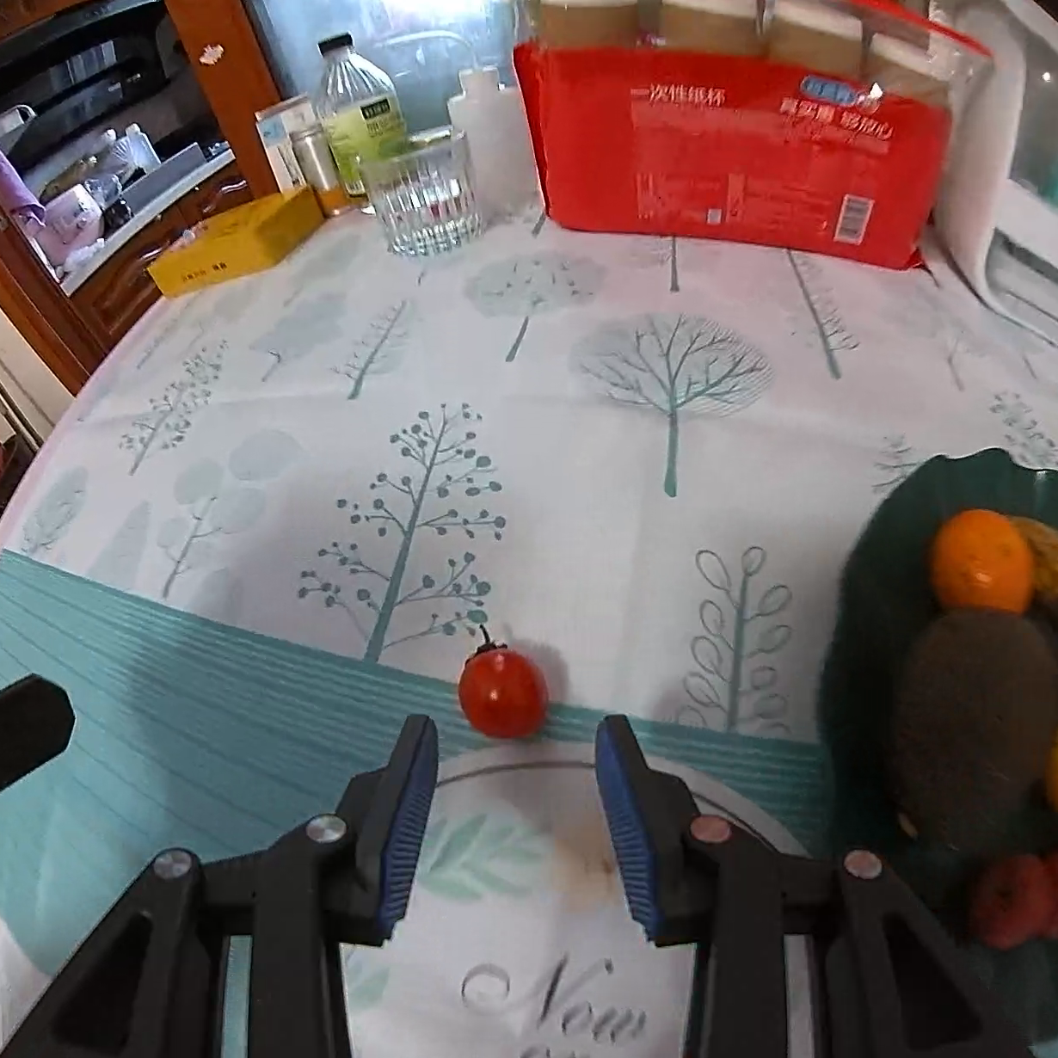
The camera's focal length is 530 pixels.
Query: Does the small red cherry tomato seen at 503,693 have a width larger than 10 millimetres? Reply YES or NO.
Result: YES
Query: What's the distance from my viewpoint to the small red cherry tomato seen at 503,693? Tell me briefly.
Result: Close to 151 millimetres.
Query: distance camera the white round plate seen at 514,904
Tell me briefly.
Result: 141 millimetres from the camera.
